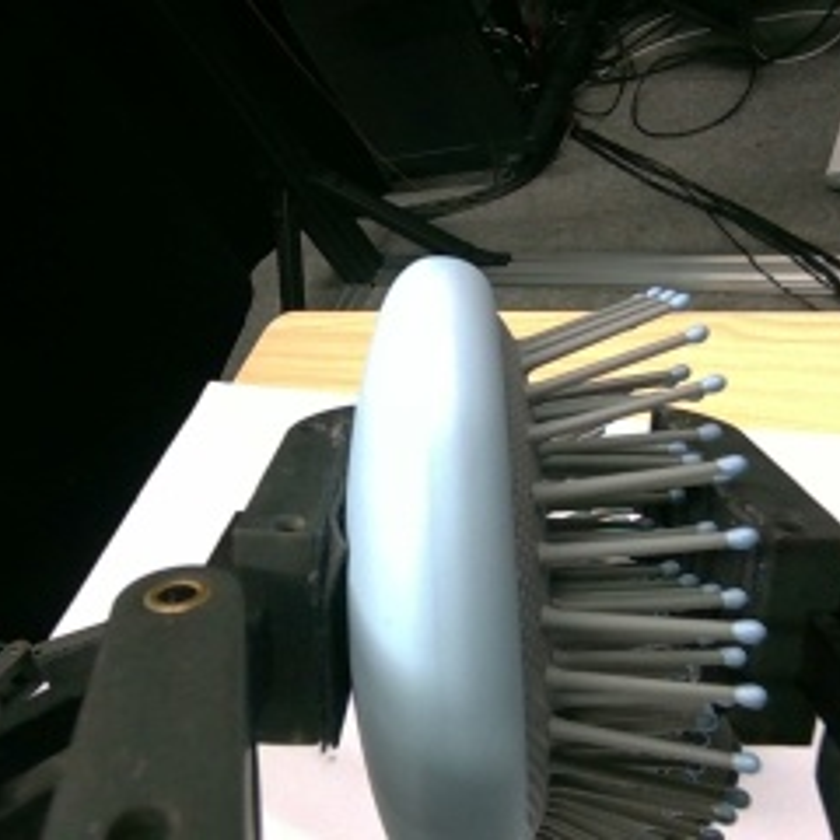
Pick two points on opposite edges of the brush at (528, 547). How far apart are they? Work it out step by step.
Actual span ≈ 4.0 cm
Edge pixels: (351, 547), (750, 547)
Span in the image = 750 - 351 = 399 px
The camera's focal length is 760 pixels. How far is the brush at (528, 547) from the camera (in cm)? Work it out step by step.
Depth = focal length · actual span / span in the image = 760 · 4.0 / 399 = 7.6 cm
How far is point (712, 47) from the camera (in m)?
1.686
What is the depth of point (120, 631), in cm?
6.4
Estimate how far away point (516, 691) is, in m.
0.070
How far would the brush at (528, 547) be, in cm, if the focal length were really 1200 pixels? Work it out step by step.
Depth = focal length · actual span / span in the image = 1200 · 4.0 / 399 = 12.0 cm
